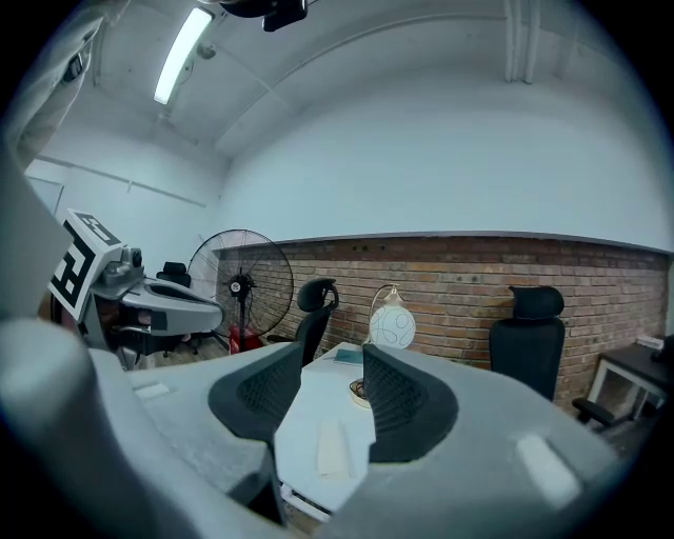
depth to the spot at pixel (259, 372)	6 cm
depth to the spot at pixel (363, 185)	94 cm
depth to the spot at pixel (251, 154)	188 cm
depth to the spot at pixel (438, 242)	82 cm
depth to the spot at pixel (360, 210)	94 cm
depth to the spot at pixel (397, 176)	83 cm
